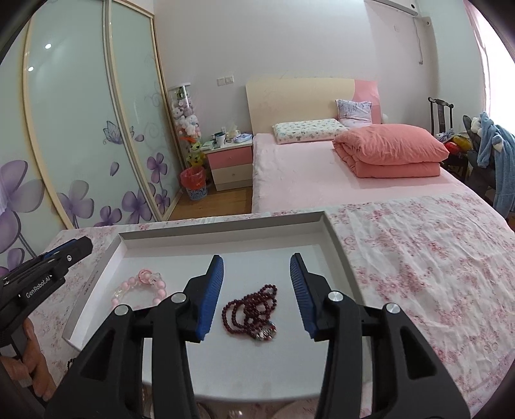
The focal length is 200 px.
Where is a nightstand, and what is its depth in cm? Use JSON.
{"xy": [229, 162], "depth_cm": 187.9}
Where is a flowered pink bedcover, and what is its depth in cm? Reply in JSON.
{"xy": [406, 255], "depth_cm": 19.7}
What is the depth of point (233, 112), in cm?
194.5
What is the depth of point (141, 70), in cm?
128.9
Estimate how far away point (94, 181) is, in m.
0.91
